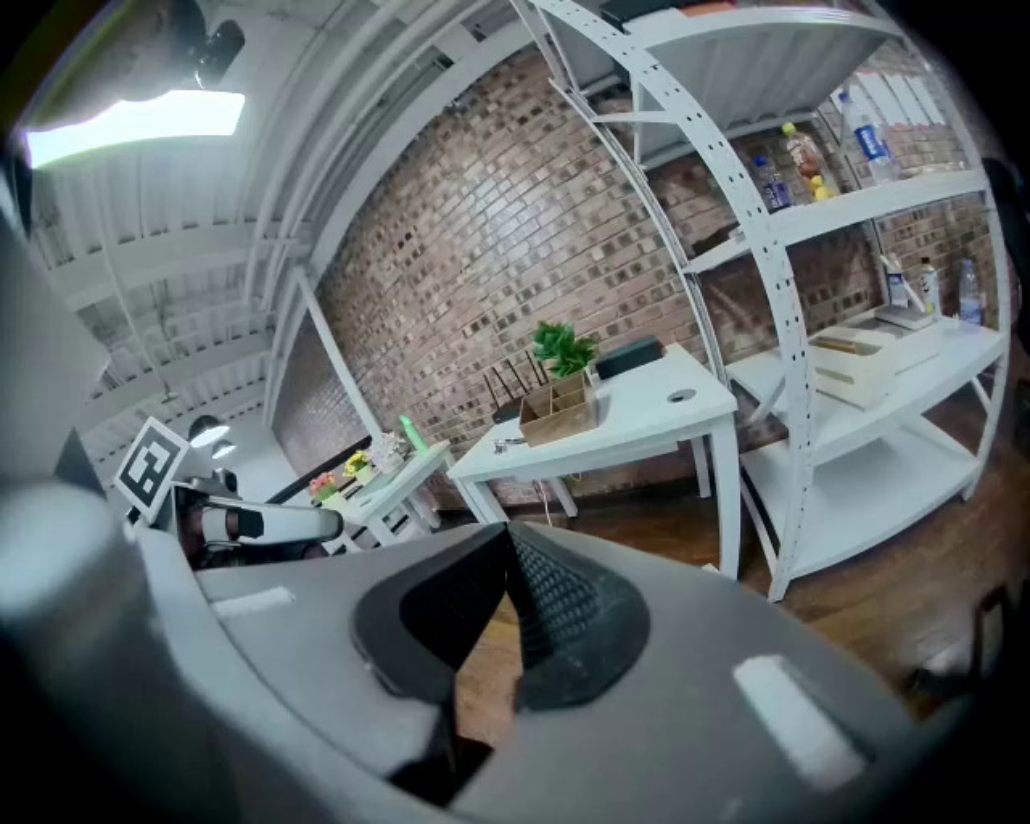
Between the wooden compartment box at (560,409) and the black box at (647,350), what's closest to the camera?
wooden compartment box
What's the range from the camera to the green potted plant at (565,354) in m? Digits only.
0.753
